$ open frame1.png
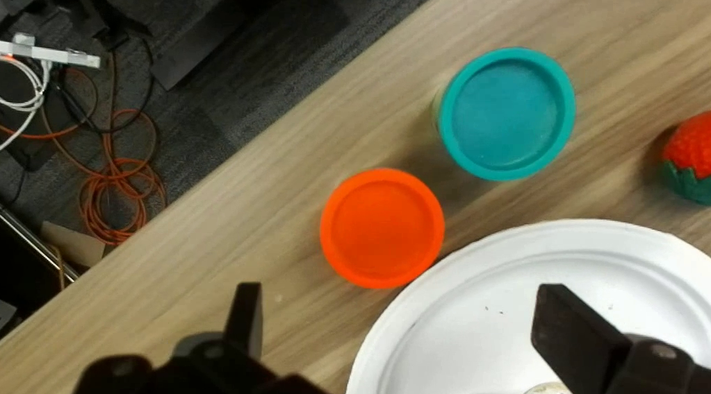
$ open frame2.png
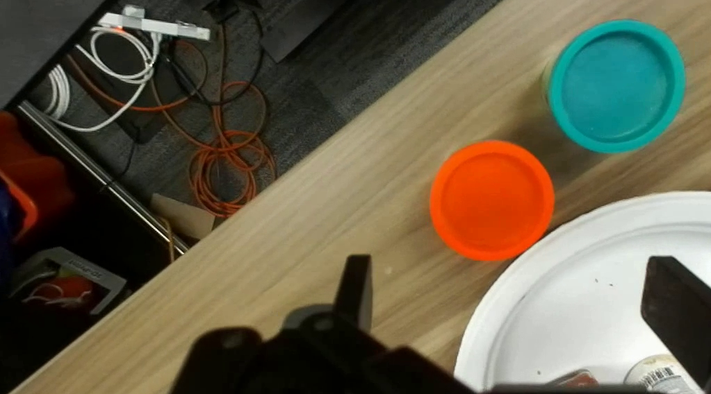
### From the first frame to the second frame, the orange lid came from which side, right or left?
left

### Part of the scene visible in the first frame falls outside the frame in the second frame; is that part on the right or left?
right

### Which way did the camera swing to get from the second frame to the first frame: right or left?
right

